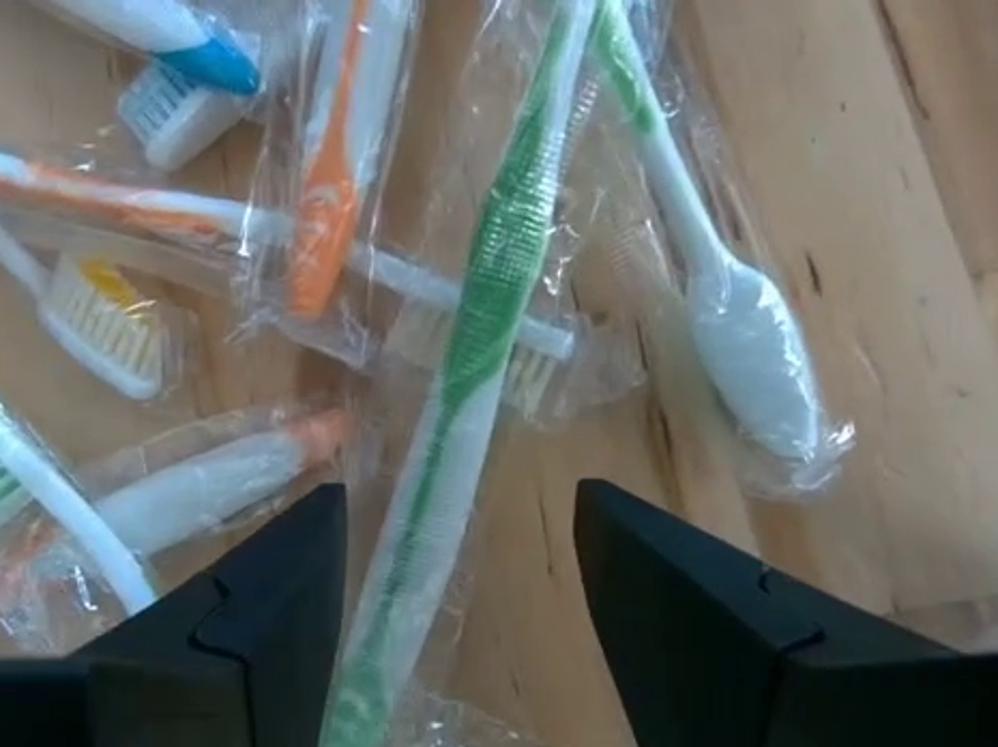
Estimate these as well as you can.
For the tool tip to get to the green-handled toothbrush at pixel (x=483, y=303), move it 0.2 centimetres to the right, 2.9 centimetres up and 1.2 centimetres forward.
